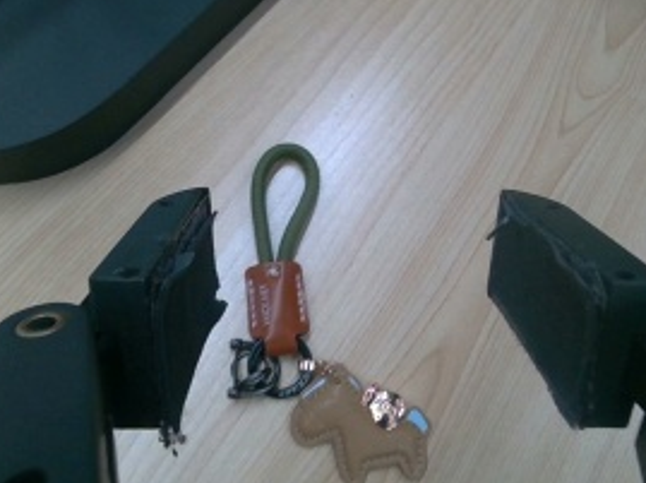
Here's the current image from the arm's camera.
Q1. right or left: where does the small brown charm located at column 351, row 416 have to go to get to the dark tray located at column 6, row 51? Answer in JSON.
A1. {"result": "left"}

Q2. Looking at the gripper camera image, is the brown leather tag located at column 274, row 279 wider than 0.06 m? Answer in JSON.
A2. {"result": false}

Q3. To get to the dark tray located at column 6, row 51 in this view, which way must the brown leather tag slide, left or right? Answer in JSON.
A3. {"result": "left"}

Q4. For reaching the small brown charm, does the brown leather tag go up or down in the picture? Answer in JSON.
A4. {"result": "down"}

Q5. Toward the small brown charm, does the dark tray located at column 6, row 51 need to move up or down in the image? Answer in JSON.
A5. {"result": "down"}

